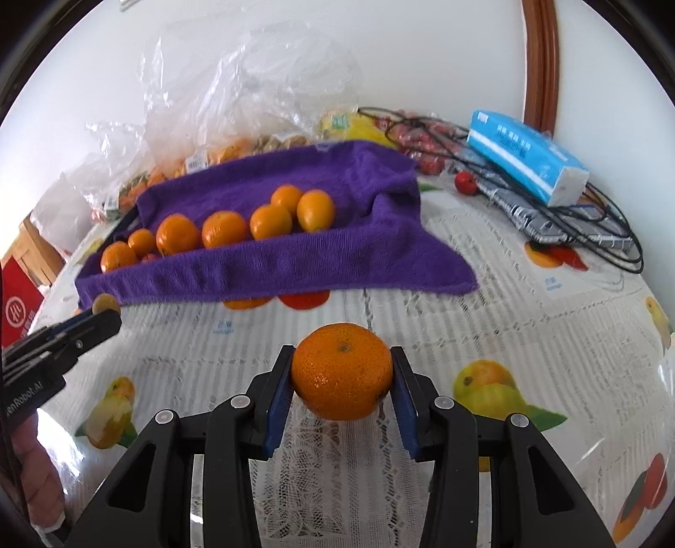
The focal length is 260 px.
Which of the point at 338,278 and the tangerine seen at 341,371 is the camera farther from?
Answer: the point at 338,278
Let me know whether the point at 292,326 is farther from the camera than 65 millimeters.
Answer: yes
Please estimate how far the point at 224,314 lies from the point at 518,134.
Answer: 346 millimeters
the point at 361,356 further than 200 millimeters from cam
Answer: no
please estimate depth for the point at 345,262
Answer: 163 millimeters
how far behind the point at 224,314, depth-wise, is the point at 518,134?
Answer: 41 millimeters
